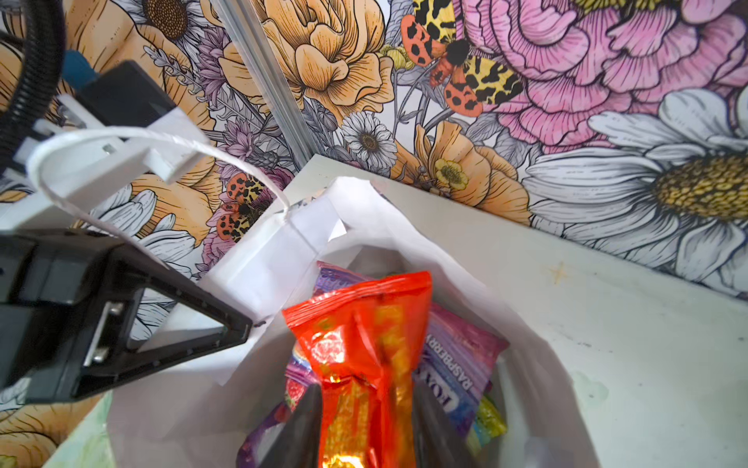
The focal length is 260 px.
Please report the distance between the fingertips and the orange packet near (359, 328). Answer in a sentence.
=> Measured at the fingertips, my distance to the orange packet near (359, 328) is 37 mm.
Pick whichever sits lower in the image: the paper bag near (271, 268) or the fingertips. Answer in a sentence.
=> In the image, the fingertips appear lower than the paper bag near (271, 268).
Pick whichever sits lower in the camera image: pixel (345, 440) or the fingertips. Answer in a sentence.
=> Pixel (345, 440) is lower in the camera image.
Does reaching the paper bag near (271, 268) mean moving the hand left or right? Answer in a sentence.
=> To line up with the paper bag near (271, 268), the gripper must shift left.
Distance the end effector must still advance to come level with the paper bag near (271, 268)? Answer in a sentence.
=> The gripper's remaining advance to be level with the paper bag near (271, 268) is 90 mm.
